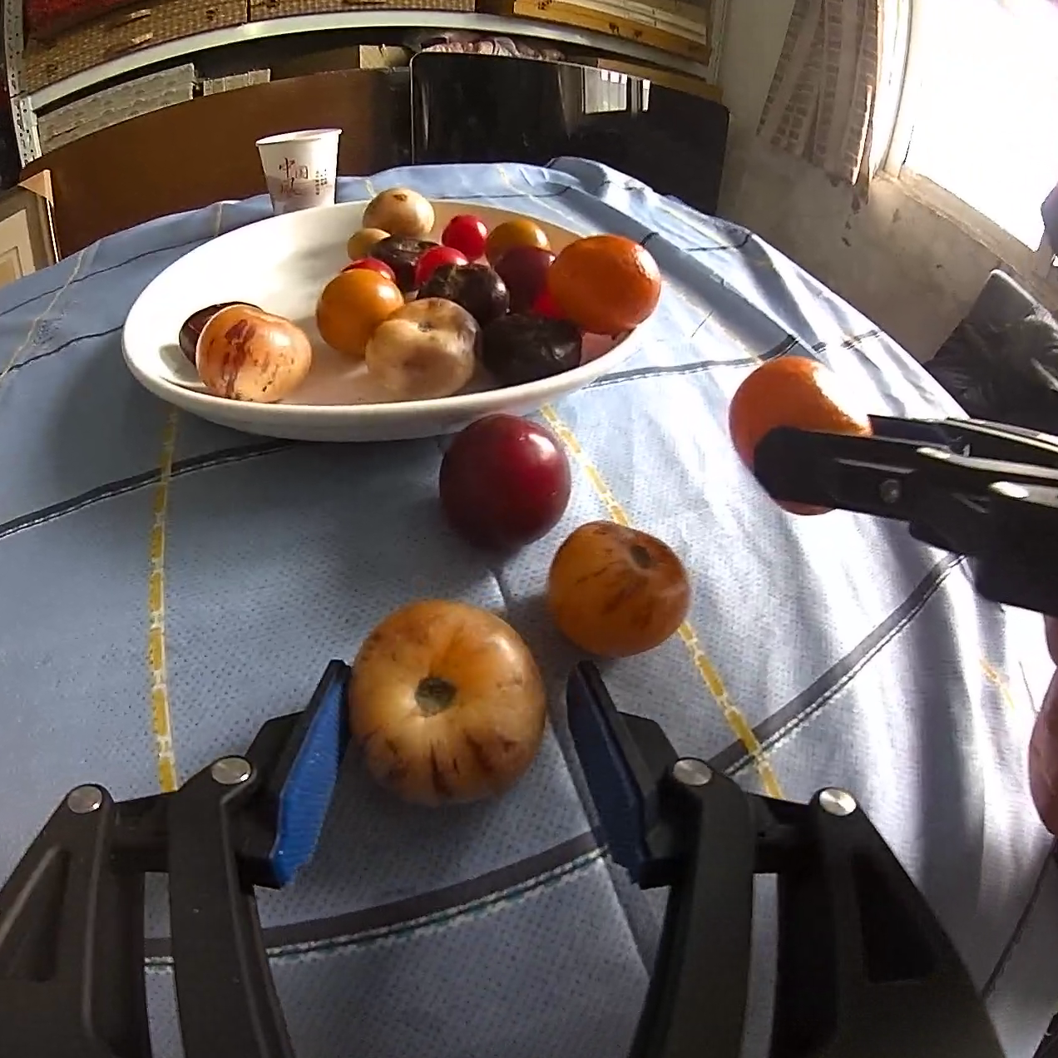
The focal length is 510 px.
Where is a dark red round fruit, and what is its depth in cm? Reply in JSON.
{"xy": [501, 471], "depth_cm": 14.0}
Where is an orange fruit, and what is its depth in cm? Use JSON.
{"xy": [603, 283], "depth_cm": 17.1}
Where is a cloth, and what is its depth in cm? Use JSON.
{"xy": [62, 580], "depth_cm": 14.5}
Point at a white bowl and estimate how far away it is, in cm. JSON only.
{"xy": [275, 264], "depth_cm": 27.1}
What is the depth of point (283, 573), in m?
0.153
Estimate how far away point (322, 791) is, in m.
0.088
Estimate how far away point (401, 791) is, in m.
0.100
